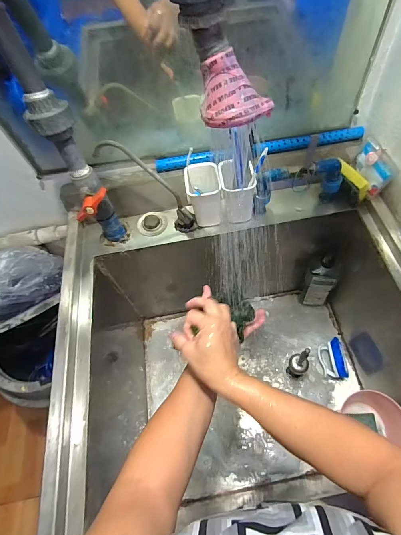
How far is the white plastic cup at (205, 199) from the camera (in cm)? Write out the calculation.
Edges: (200, 163), (207, 228)
Physical size parallel to the image plane ~ 14.3 cm
Size in pixels = sqrt((207 - 200)**2 + (228 - 163)**2) = 65 px
Focal length ~ 310 px
Distance = focal length * physical size / size in pixels = 310 * 14.3 / 65 = 68.2 cm
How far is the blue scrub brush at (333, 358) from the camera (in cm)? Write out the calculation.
Edges: (333, 337), (345, 380)
Physical size parallel to the image plane ~ 13.3 cm
Size in pixels = sqrt((345 - 333)**2 + (380 - 337)**2) = 45 px
Distance = focal length * physical size / size in pixels = 310 * 13.3 / 45 = 91.6 cm
